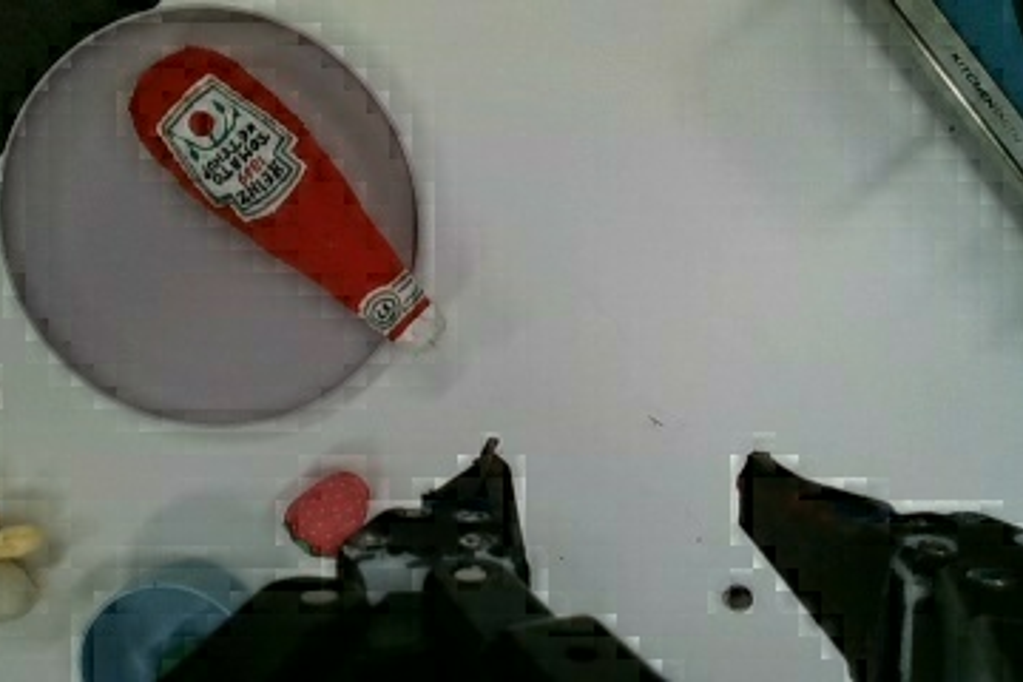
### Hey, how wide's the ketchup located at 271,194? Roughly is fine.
0.06m.

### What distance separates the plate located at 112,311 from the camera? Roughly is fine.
0.52m.

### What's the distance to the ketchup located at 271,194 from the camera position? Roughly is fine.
0.49m.

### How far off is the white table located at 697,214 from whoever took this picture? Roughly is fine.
0.54m.

